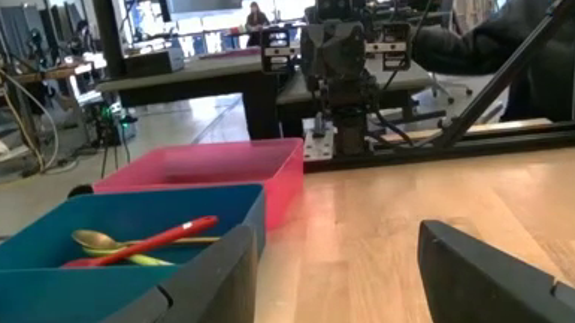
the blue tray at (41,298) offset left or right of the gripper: Left by 23.1 cm.
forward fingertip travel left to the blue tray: 26.0 cm.
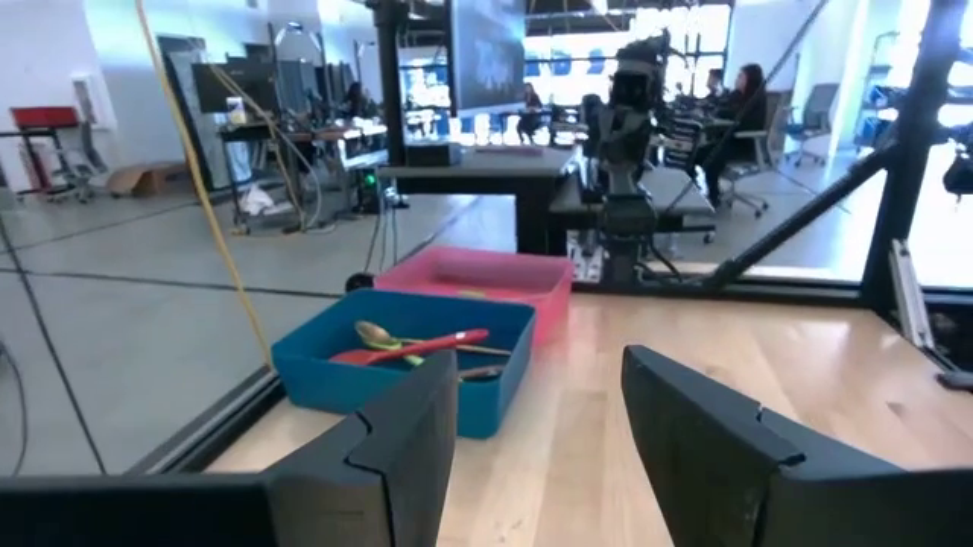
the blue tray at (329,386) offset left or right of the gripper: Left by 17.4 cm.
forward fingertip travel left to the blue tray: 33.1 cm.
